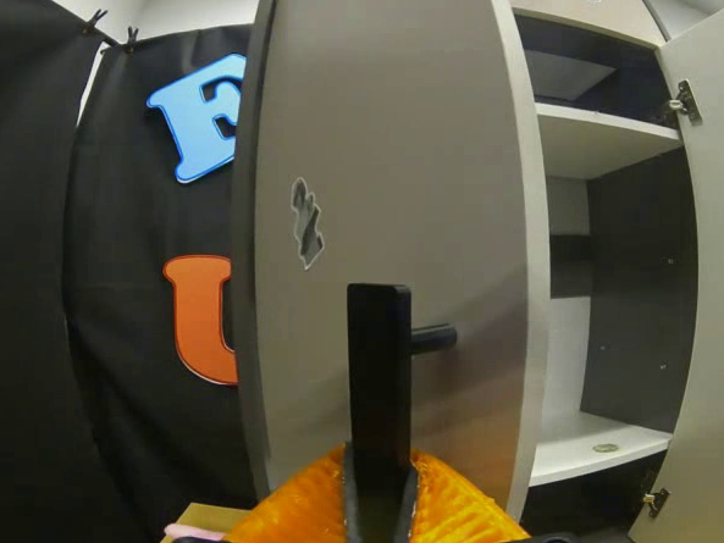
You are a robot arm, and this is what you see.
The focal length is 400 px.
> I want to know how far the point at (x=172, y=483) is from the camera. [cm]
70.0 cm
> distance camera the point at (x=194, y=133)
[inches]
28.4 in
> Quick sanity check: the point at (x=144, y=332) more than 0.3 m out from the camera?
yes
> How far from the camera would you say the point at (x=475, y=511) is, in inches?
3.5 in
